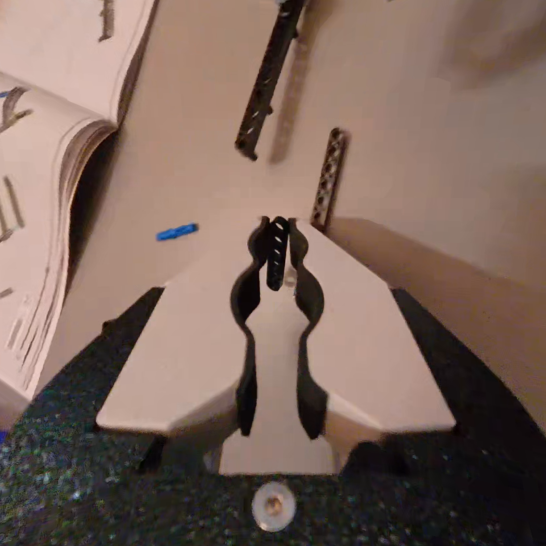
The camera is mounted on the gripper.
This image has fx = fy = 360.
I'm checking: pixel (193, 280) further than 70mm from the camera?
[A] No
[B] Yes
B
I want to know how far pixel (539, 243) is from the camera.
[A] 156mm
[B] 293mm
A
how far away is pixel (93, 13) from the camera in this shot
[A] 907mm
[B] 436mm
[C] 210mm
[D] 1886mm
C
In terms of depth, which comes first from the camera: pixel (18, 307) or pixel (203, 351)?
[A] pixel (18, 307)
[B] pixel (203, 351)
B
Say the depth of pixel (92, 442).
[A] 95mm
[B] 63mm
[C] 42mm
B
Pixel (85, 400) — depth?
[A] 24mm
[B] 34mm
[C] 69mm
[D] 49mm
C
